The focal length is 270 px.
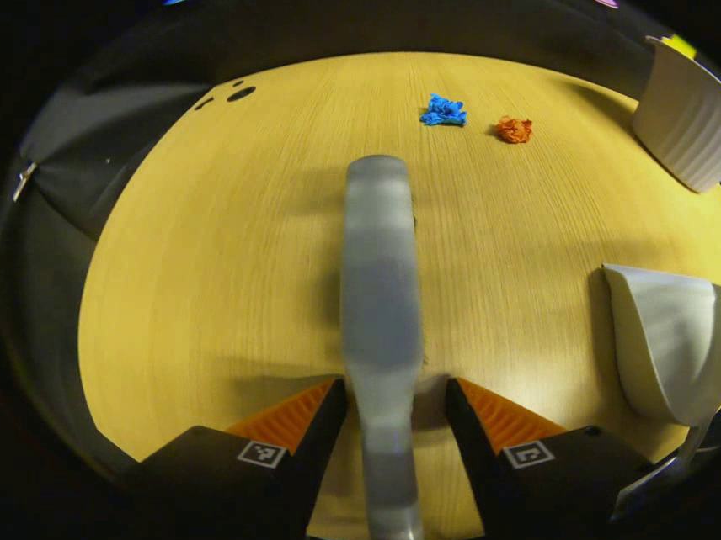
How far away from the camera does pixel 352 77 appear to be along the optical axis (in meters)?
0.291

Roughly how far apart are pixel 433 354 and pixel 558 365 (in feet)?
0.288

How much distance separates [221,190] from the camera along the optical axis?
235mm

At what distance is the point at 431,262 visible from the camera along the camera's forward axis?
0.174 metres

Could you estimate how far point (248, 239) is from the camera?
204mm

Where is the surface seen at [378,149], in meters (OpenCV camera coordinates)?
(0.014, -0.124, 0.221)

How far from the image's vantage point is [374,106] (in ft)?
0.824

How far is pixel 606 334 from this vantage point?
12.9cm

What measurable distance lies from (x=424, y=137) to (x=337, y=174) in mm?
93

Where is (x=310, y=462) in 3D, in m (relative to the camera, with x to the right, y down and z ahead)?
(-0.023, 0.085, 0.079)

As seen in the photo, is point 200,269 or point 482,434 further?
point 200,269

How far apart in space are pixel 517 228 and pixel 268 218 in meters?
0.195

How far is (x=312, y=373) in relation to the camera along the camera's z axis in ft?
0.516

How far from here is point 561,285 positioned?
0.150 m

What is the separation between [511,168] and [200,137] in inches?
15.75

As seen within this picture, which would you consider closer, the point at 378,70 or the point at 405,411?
the point at 405,411

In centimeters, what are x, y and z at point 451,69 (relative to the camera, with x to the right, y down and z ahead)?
(12.2, -34.0, 27.6)

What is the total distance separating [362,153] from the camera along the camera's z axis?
0.725 feet

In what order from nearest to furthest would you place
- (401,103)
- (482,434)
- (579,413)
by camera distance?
(482,434) < (579,413) < (401,103)

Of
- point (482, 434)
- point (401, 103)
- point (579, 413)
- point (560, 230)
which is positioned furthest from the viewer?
point (401, 103)

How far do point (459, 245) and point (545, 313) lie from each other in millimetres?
81

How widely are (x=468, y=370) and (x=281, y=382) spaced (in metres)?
0.119
